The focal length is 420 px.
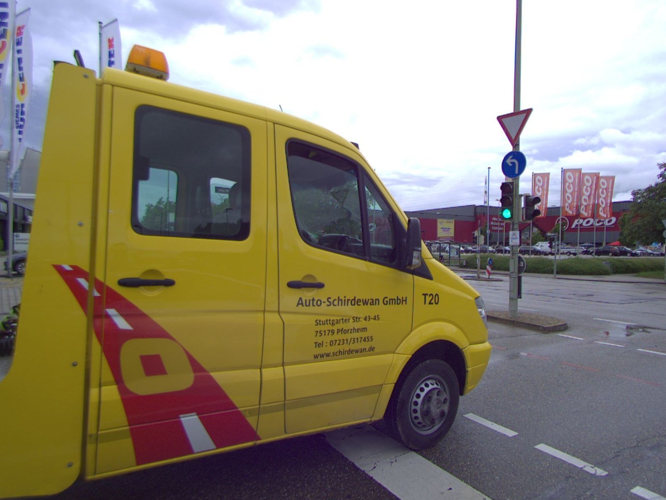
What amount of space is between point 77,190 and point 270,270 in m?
1.01

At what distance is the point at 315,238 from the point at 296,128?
2.20ft

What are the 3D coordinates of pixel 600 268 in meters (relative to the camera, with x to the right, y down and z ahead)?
(23.57, 1.59, 35.93)

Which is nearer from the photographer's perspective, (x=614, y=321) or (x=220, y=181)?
(x=220, y=181)

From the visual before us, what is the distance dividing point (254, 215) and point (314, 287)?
1.82ft

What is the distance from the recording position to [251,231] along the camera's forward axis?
2388 millimetres

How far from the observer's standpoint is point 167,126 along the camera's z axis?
2.26 meters

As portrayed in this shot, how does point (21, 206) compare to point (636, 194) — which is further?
point (636, 194)

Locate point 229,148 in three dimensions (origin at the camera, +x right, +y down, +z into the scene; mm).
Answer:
(-570, -541, 2332)

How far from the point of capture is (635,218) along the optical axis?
1344 inches

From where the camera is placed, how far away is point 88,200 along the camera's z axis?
1.97 meters

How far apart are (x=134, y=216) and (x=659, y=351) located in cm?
805

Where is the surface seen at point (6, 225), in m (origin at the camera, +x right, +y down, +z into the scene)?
(-1.39, -0.10, 1.82)

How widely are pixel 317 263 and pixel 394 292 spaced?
26.5 inches

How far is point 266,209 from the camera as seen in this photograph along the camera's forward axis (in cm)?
242

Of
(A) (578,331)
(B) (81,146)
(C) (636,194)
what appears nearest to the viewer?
(B) (81,146)

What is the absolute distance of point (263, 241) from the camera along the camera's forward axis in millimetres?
2400

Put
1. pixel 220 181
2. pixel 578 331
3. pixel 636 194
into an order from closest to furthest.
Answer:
pixel 220 181, pixel 578 331, pixel 636 194

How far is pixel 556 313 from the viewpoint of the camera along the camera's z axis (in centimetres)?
1070

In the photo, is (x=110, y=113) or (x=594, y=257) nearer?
(x=110, y=113)

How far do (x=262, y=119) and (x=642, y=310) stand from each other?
13378 mm

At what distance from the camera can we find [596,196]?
40.3 metres

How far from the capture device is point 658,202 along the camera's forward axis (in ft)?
110
